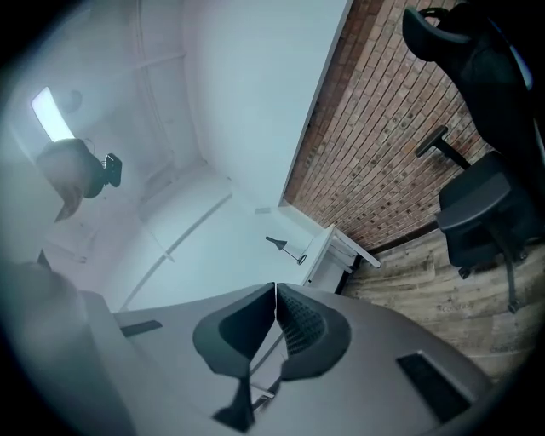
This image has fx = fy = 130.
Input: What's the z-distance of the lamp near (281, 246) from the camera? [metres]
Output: 1.35 m.
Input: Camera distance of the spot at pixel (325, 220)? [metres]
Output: About 1.48 m.
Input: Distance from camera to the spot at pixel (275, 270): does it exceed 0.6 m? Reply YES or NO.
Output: YES
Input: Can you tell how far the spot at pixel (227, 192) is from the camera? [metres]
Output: Approximately 1.78 m.
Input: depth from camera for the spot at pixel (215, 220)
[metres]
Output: I'd say 1.59 m.
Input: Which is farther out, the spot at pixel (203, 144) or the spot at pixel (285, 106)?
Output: Probably the spot at pixel (203, 144).
